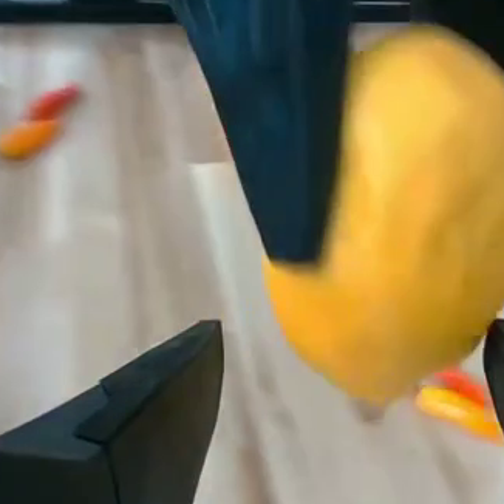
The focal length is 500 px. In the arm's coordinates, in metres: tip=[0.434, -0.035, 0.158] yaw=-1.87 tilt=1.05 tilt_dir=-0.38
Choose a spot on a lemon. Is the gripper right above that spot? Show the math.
Lemon: at (412, 209)
Where the gripper would land: (360, 346)
Offset right in the image ≈ 0.001 m
Offset up in the image ≈ 0.006 m
Image right, in the arm's axes = (cos(yaw), sin(yaw)) = (cos(-1.87), sin(-1.87)) = (-0.295, -0.956)
Image up, in the arm's axes = (-sin(yaw), cos(yaw)) = (0.956, -0.295)
Move = offset right · image right + offset up · image up = 0.001 · (-0.295, -0.956) + 0.006 · (0.956, -0.295) = (0.005, -0.003) m
Target = tip + move = (0.434, -0.035) + (0.005, -0.003) = (0.439, -0.038) m
Length of the move = √(0.005² + (-0.003)²) = 0.006 m
Lined up (within 0.02 m)? 0.006 < 0.02, so yes
